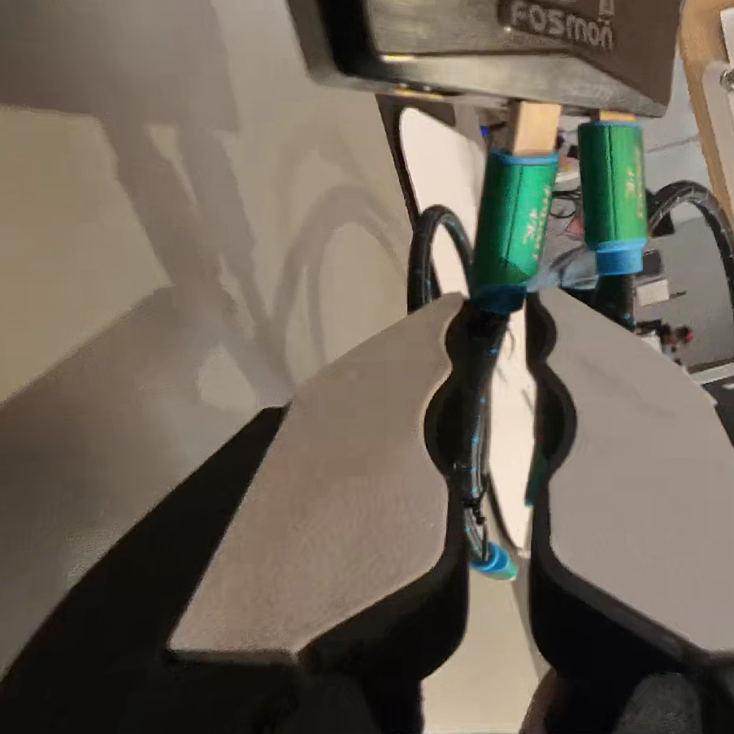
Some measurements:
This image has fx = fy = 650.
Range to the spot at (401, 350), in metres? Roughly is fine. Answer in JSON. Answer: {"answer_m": 0.11}
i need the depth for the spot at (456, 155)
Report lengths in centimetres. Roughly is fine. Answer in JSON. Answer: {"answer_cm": 37}
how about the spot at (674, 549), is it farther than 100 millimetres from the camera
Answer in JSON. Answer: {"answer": false}
